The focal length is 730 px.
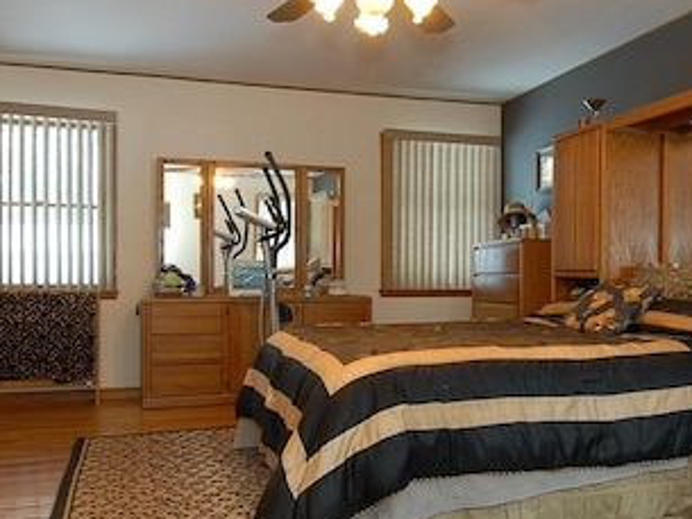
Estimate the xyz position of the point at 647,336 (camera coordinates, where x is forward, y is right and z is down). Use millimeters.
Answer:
(3224, 1346, 348)

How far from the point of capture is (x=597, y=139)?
468 centimetres

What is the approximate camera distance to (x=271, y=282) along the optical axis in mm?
5072

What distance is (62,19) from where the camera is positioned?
4.80 m

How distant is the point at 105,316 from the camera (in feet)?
19.4

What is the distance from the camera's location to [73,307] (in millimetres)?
5493

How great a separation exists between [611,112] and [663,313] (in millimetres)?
2338

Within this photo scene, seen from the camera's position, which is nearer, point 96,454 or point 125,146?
point 96,454

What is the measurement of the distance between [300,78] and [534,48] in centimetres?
191

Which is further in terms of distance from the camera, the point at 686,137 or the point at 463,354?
the point at 686,137

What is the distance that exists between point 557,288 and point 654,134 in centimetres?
120

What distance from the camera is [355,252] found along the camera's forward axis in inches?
257

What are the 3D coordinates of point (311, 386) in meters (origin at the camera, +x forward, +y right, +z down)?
(2.69, -0.12, 0.47)

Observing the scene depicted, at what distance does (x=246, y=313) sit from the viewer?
5.68 metres

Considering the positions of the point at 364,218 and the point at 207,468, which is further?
the point at 364,218

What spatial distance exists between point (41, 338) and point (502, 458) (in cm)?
406

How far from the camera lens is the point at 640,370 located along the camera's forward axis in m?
2.71

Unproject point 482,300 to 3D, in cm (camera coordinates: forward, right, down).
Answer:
(587, 110, 34)

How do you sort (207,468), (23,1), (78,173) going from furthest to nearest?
(78,173)
(23,1)
(207,468)

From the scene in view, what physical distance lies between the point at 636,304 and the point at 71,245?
4.29m

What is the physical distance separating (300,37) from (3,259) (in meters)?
2.86

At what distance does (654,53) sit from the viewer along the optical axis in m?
4.87

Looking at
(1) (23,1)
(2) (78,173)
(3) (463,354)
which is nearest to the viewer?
(3) (463,354)
